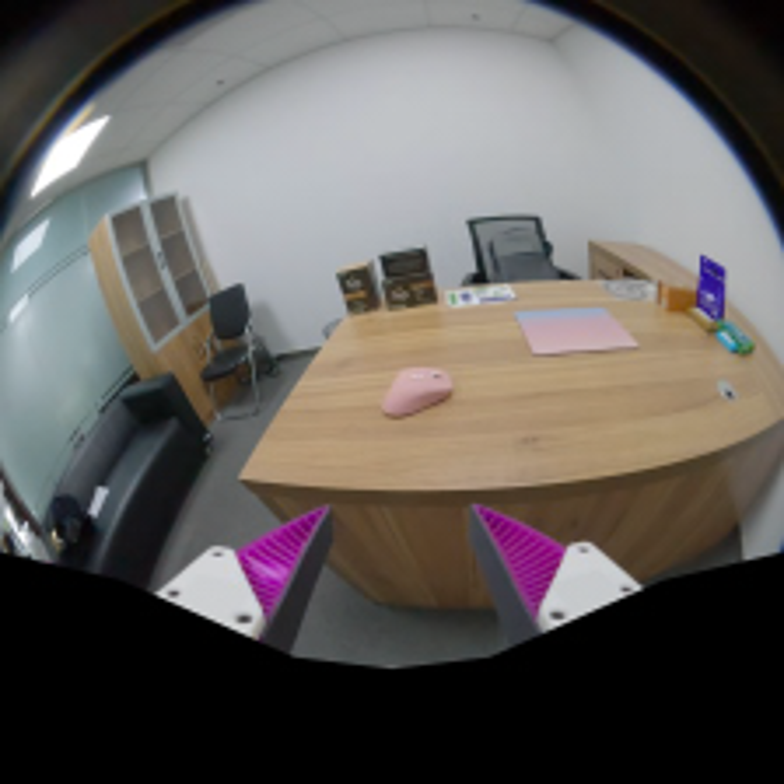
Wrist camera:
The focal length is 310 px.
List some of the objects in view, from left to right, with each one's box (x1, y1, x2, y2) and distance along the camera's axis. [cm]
black chair: [200, 284, 280, 420]; 206.7 cm
small brown box: [336, 262, 382, 315]; 87.6 cm
black box: [378, 248, 430, 276]; 80.6 cm
pink computer mouse: [382, 368, 452, 416]; 49.3 cm
small brown box: [382, 273, 438, 312]; 84.5 cm
black office chair: [462, 214, 578, 287]; 134.2 cm
pink mouse pad: [514, 308, 637, 354]; 59.4 cm
wooden cabinet: [588, 242, 672, 280]; 116.6 cm

